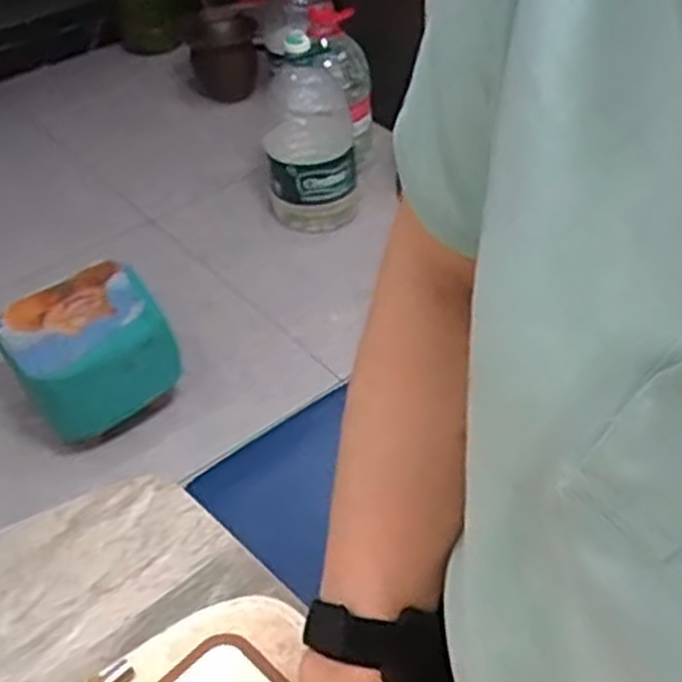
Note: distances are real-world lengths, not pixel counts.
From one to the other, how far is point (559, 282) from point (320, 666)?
0.258 metres

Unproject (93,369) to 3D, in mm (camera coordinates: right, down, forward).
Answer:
(-406, 47, 1433)

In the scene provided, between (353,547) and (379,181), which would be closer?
(353,547)

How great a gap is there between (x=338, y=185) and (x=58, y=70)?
1014mm

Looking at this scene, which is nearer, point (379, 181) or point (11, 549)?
point (11, 549)

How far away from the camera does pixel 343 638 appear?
1.278ft

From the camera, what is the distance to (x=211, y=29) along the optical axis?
7.066 feet

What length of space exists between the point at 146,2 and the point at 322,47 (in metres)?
0.773

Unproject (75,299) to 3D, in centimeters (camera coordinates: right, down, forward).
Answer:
(-46.1, -7.2, 151.8)

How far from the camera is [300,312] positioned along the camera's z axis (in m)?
1.810

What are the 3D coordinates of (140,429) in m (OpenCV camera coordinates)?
(-0.366, 0.163, 1.590)

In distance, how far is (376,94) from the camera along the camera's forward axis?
2.104m

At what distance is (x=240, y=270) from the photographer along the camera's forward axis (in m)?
1.914

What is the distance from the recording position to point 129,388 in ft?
4.957

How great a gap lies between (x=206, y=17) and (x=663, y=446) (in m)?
2.145

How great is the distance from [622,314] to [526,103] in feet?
0.221

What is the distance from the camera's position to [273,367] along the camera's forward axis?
1.735 meters

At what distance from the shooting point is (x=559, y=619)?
234mm

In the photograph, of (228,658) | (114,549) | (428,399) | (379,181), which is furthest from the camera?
(379,181)

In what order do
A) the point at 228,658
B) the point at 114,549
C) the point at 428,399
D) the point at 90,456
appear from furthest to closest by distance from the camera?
1. the point at 90,456
2. the point at 114,549
3. the point at 228,658
4. the point at 428,399

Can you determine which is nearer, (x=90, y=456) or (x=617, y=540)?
(x=617, y=540)

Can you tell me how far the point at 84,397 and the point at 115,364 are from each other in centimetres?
8.1

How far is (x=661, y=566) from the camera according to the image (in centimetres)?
19.4
